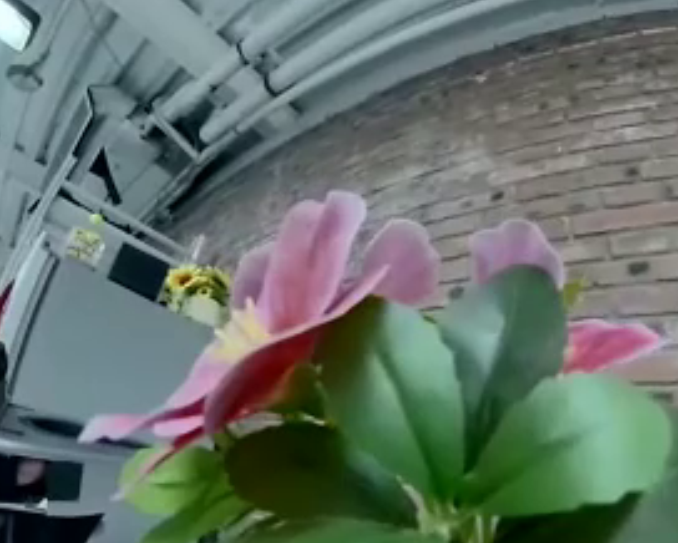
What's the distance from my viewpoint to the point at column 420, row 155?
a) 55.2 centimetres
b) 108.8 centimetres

b

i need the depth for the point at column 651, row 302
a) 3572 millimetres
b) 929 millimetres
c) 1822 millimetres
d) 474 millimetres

d

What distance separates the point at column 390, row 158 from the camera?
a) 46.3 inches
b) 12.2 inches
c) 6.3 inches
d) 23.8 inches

a

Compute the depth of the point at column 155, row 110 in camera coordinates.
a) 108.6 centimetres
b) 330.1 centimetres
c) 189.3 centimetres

c

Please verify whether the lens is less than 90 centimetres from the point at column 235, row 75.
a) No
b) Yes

a

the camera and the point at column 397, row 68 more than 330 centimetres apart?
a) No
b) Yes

a

